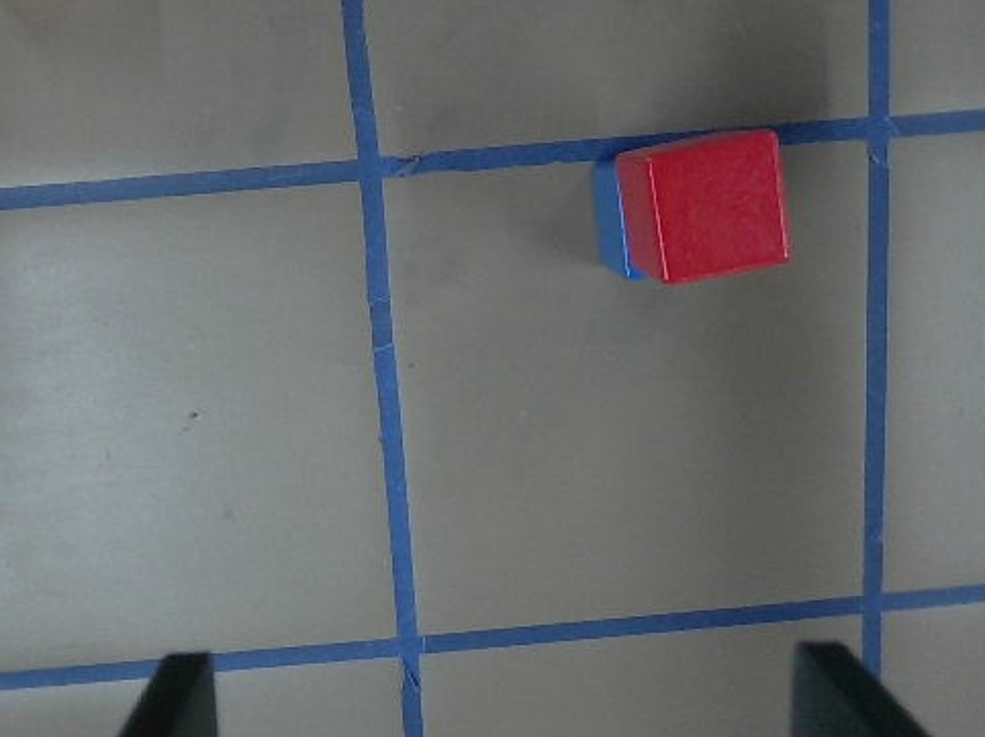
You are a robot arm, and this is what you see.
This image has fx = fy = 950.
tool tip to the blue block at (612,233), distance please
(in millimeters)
282 millimeters.
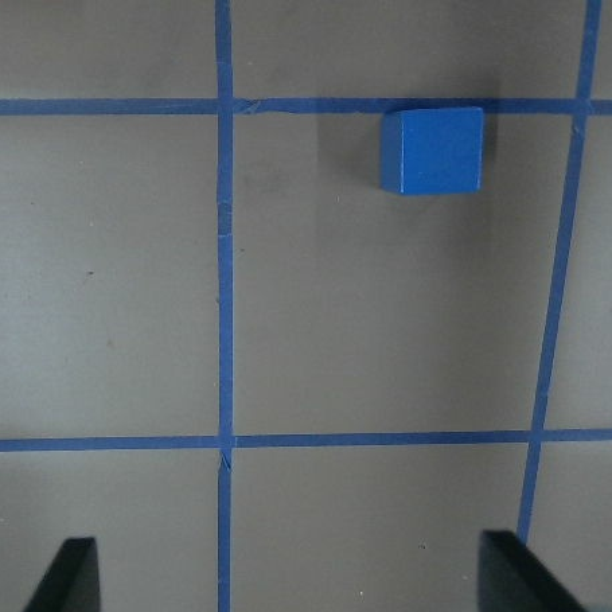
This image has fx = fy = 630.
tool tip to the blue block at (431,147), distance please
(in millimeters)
286 millimeters.
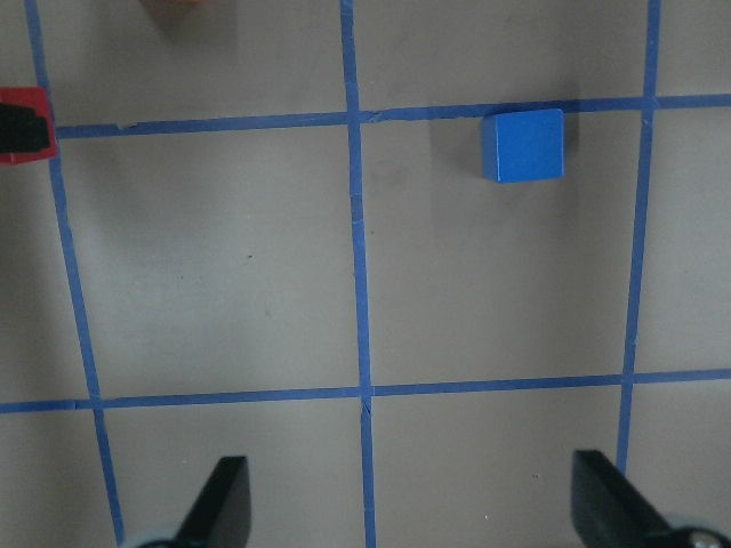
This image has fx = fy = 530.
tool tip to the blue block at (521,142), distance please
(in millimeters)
290 millimeters.
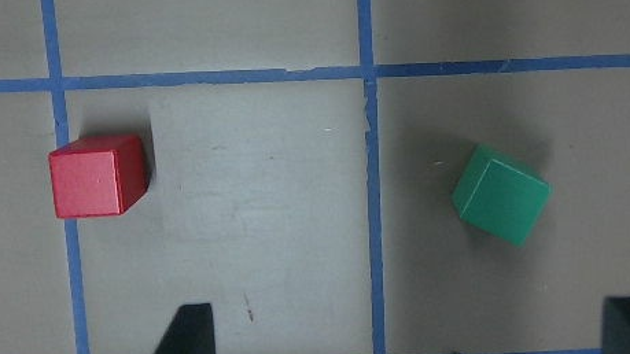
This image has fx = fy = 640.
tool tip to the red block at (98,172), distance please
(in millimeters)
338 millimeters.
